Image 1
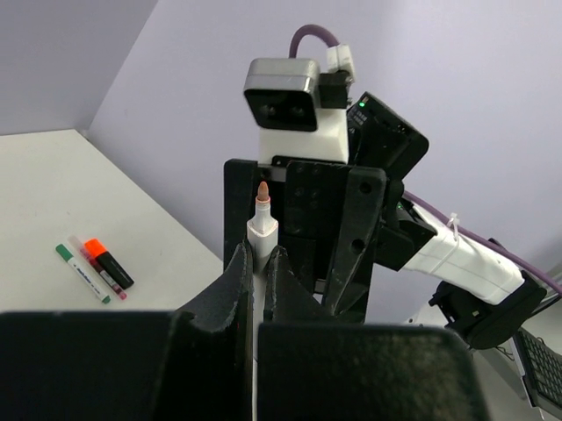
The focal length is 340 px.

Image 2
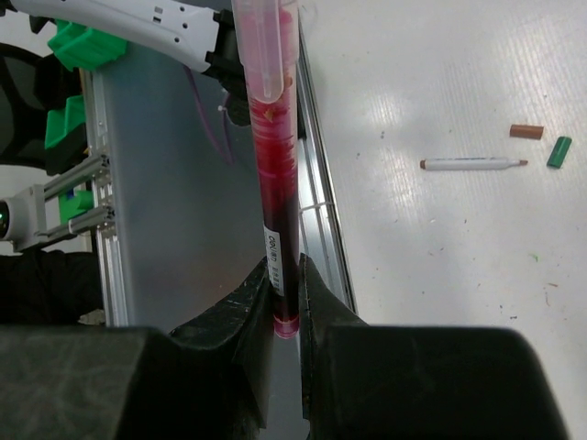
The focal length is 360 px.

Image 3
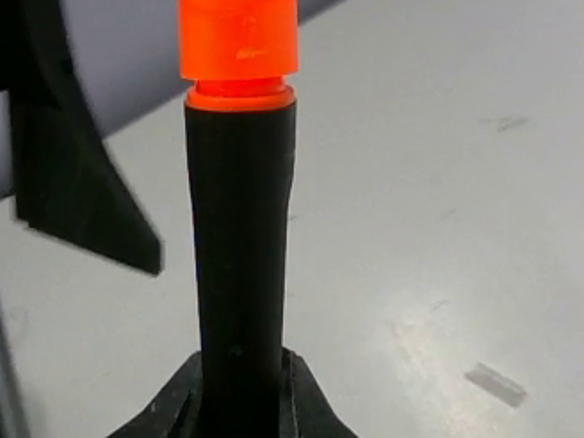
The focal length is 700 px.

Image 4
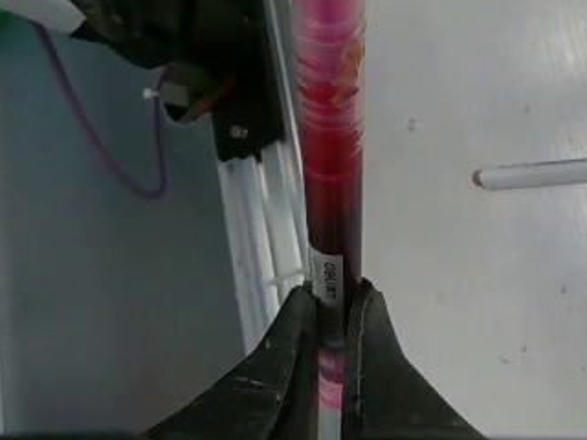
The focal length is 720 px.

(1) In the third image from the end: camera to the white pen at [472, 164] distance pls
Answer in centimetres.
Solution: About 41.4 cm
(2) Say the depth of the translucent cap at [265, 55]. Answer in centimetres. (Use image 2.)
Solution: About 7.0 cm
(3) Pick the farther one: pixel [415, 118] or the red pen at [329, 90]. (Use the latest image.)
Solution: Pixel [415, 118]
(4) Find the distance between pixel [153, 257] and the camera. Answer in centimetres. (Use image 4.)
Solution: About 66.7 cm
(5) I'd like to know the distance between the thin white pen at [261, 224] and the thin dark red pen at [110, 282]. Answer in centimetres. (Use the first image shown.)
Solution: About 52.8 cm
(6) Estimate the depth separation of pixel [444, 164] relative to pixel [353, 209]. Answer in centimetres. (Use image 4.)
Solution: About 33.9 cm
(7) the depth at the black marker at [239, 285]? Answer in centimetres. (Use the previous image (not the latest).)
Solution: About 10.8 cm
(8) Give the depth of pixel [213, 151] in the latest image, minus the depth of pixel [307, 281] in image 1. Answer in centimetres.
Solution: 38.8 cm
